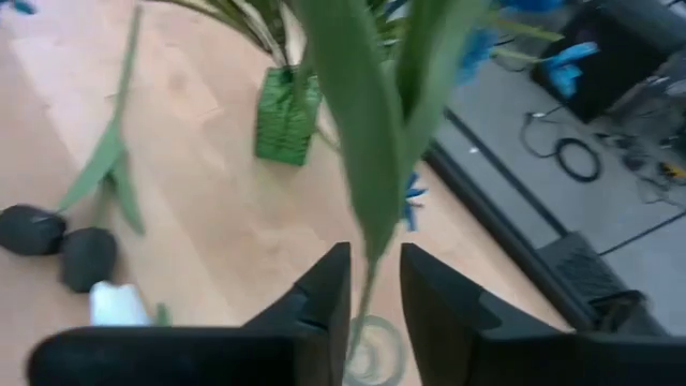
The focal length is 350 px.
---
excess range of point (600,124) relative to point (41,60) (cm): 172.9
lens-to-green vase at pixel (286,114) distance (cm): 29.2
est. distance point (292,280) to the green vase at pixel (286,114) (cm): 14.0
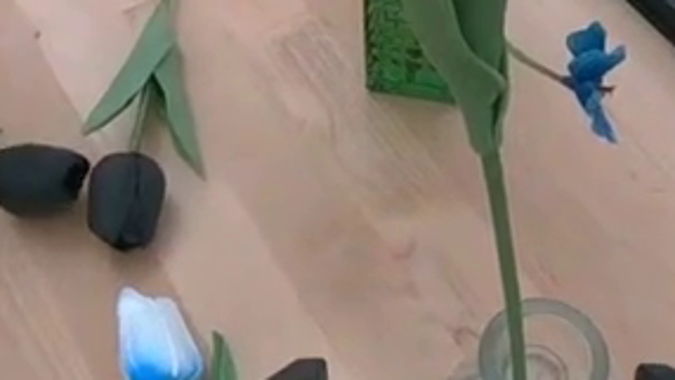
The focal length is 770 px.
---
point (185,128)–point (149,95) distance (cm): 3.2
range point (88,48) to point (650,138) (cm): 30.8
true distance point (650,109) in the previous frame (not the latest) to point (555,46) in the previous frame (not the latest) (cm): 82.4
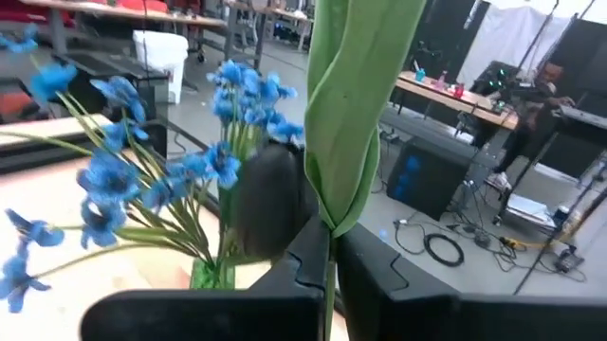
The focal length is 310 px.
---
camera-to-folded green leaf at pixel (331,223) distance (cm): 9.3
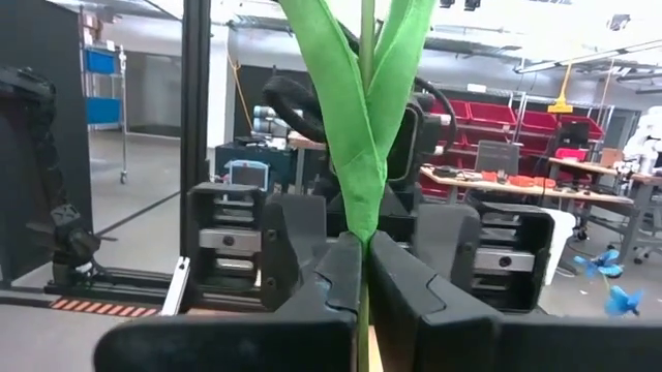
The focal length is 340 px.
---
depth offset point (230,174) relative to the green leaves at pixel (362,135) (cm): 249.1
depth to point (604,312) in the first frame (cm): 34.6
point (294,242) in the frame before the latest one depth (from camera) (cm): 8.0
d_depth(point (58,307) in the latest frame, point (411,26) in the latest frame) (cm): 176.9
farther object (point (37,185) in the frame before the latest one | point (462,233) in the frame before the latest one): point (462,233) in the frame before the latest one
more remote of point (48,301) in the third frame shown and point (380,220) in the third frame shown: point (380,220) in the third frame shown
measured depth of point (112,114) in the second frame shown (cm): 40.8
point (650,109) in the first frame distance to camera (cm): 218.5
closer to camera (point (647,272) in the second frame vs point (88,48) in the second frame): point (647,272) in the second frame
